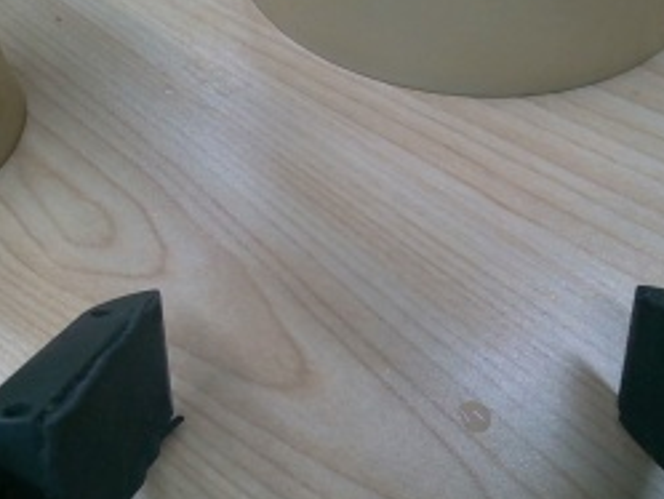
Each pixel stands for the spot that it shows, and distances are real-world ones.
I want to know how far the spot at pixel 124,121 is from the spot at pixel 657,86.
5.0 in
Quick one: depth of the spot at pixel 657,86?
5.5 in
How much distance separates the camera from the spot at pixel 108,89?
5.6 in
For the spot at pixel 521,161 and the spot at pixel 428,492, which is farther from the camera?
the spot at pixel 521,161
